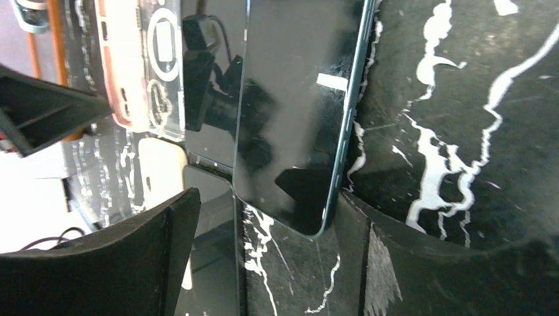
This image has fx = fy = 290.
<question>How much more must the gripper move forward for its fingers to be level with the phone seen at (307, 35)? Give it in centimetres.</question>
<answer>Roughly 4.8 centimetres ahead of the tips.</answer>
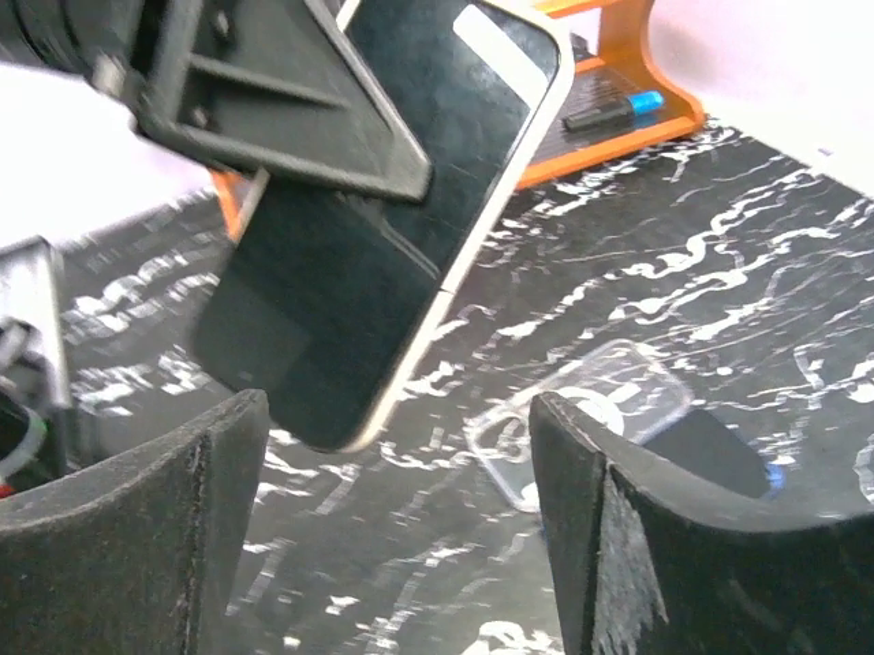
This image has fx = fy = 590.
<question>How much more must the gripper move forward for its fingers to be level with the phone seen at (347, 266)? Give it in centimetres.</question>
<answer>Roughly 5.2 centimetres ahead of the tips.</answer>
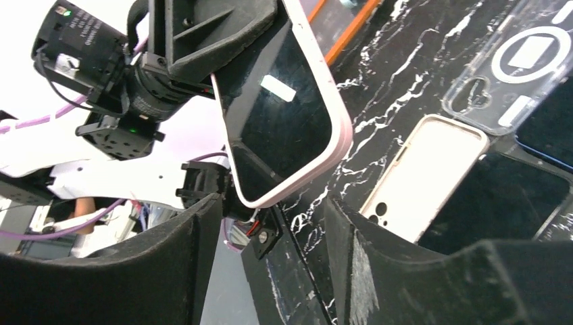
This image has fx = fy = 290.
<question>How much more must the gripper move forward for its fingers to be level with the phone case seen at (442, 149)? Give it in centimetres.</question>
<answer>Roughly 11.9 centimetres ahead of the tips.</answer>
